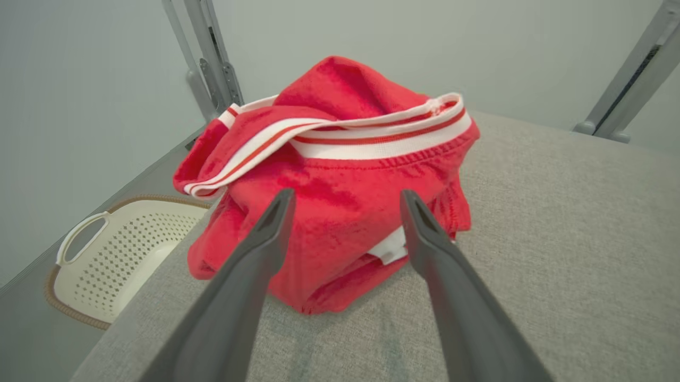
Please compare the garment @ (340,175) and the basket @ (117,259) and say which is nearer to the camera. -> Going with the garment.
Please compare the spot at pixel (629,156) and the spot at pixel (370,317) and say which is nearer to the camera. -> Going with the spot at pixel (370,317).
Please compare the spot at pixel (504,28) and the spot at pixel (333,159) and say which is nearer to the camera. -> Going with the spot at pixel (333,159).
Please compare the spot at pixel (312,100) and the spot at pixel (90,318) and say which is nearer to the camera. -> Going with the spot at pixel (312,100).
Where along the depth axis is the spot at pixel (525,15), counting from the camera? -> It's 18.9 in away.
